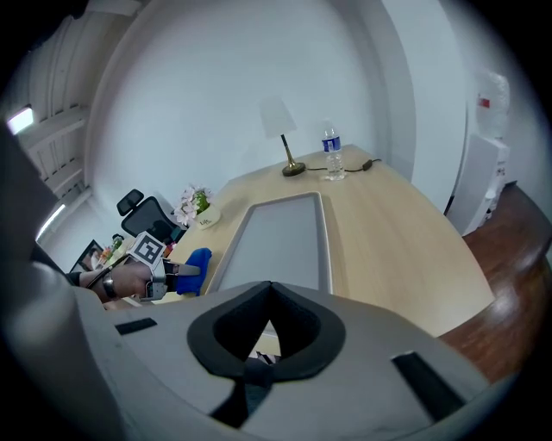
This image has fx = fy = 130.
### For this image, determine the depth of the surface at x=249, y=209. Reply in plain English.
The depth of the surface at x=249, y=209 is 48.7cm.

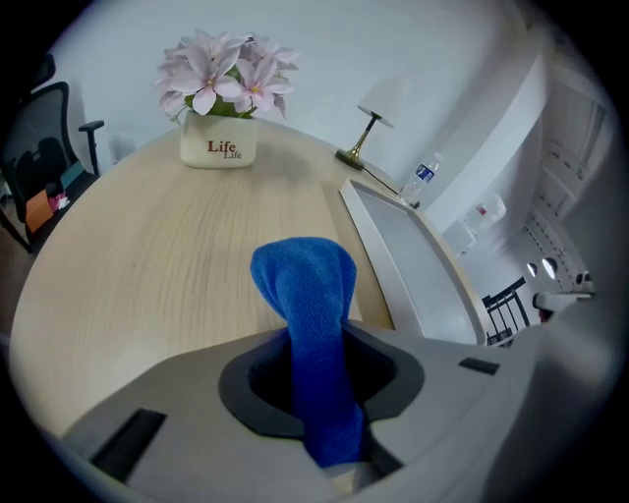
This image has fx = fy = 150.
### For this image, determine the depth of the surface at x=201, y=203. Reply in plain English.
The depth of the surface at x=201, y=203 is 13.6cm.

